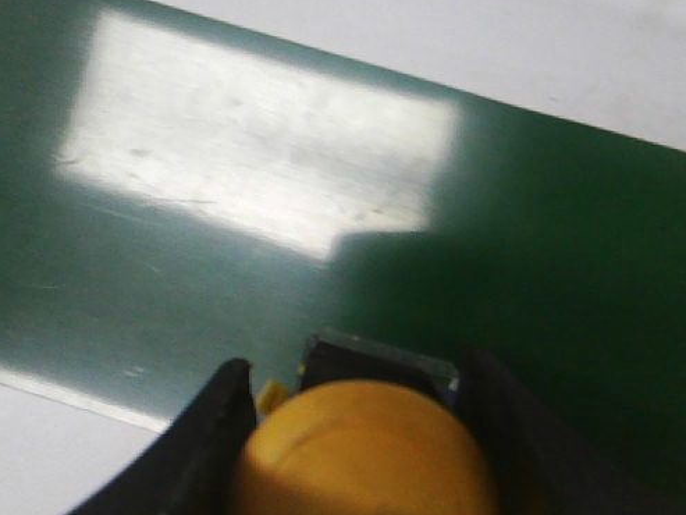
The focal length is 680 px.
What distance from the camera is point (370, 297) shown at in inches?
9.56

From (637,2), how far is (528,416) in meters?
0.28

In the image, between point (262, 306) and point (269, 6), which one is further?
point (269, 6)

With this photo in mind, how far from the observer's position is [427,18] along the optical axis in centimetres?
31.3

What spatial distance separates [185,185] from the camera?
0.25 metres

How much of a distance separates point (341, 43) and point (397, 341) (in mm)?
150

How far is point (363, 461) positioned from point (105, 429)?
0.26 metres

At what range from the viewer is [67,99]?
0.25 m

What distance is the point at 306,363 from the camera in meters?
0.12

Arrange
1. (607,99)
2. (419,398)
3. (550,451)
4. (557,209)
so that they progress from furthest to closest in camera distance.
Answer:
(607,99), (557,209), (419,398), (550,451)

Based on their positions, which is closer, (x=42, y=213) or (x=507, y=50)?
(x=42, y=213)

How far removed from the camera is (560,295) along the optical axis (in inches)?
9.37

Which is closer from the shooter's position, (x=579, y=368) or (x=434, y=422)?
(x=434, y=422)

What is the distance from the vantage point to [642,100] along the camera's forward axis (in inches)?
12.05

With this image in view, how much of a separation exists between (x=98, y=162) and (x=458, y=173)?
130mm

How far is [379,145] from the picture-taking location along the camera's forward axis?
0.793ft

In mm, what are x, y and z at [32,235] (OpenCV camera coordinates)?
(-113, -8, 252)

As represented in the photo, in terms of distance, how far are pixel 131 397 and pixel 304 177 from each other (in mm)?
100

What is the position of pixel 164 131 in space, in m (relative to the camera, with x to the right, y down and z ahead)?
(-0.065, -0.046, 0.248)

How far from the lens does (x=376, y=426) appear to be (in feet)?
0.32

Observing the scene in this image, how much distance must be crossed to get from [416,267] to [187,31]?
11.9cm

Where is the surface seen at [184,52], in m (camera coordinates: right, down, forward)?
(-0.058, -0.075, 0.247)

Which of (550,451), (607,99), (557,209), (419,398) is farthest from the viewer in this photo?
(607,99)
